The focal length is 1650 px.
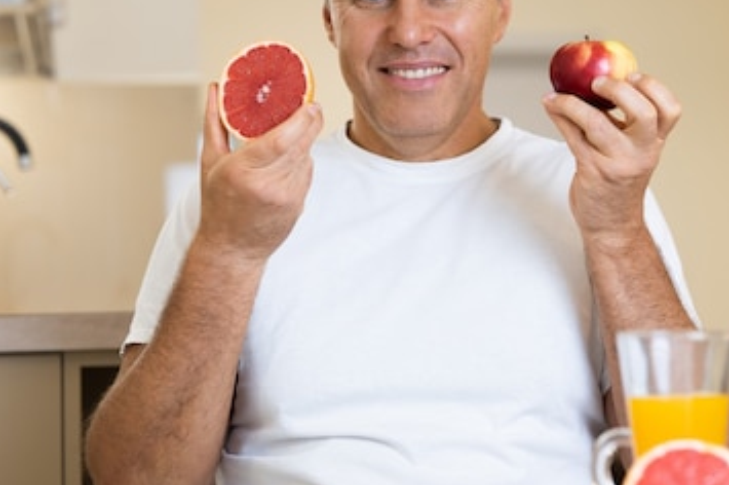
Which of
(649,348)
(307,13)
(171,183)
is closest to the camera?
(649,348)

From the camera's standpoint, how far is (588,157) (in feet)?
4.80

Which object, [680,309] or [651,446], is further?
[680,309]

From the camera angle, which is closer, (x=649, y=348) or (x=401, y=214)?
(x=649, y=348)

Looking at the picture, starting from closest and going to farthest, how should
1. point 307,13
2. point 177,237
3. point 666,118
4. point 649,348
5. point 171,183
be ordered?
1. point 649,348
2. point 666,118
3. point 177,237
4. point 171,183
5. point 307,13

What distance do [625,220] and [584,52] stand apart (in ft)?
0.70

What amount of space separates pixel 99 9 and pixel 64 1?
0.09 metres

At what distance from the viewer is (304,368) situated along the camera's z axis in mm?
1588

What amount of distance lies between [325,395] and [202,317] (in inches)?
6.0

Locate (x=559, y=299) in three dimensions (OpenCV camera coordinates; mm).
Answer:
(193, 56, 1628)

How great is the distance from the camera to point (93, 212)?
15.5ft

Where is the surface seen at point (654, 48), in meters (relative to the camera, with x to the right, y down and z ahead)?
(1.16, -0.78, 6.55)

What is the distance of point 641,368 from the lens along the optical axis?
1.02m

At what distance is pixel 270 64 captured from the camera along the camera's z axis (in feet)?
5.05

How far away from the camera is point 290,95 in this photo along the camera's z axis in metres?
1.54

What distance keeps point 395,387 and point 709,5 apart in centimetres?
531

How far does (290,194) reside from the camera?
1.39 metres

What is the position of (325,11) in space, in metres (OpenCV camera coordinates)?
(-0.04, -0.25, 1.82)

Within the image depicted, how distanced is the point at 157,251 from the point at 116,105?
3.12 meters

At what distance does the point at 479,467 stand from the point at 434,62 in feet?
1.41

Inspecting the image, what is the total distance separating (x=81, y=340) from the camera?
224 centimetres

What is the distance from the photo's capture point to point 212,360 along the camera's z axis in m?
1.53

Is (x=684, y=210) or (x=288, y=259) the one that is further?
(x=684, y=210)
